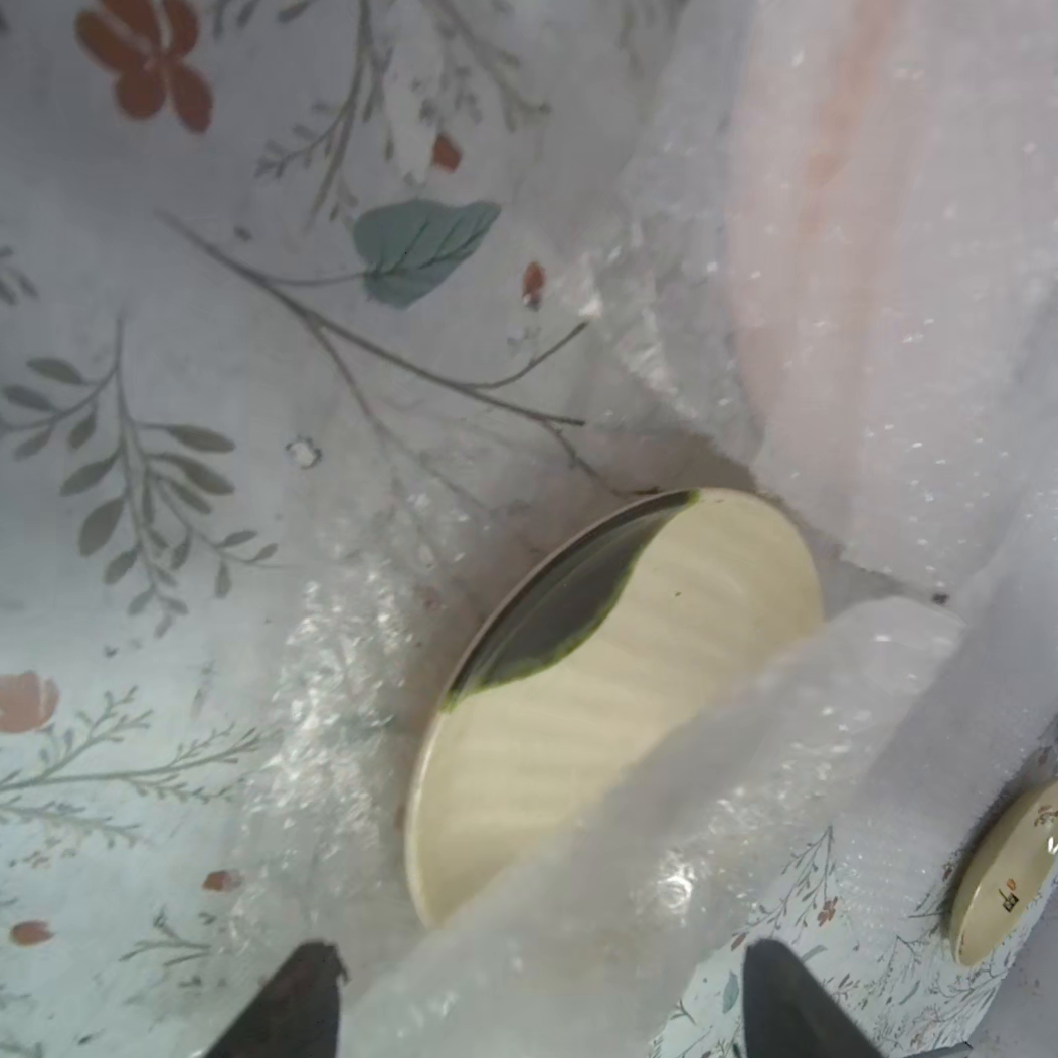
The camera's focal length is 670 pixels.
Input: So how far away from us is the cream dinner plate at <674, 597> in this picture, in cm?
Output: approximately 19.3 cm
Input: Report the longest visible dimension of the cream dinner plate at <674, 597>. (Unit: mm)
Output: approximately 131 mm
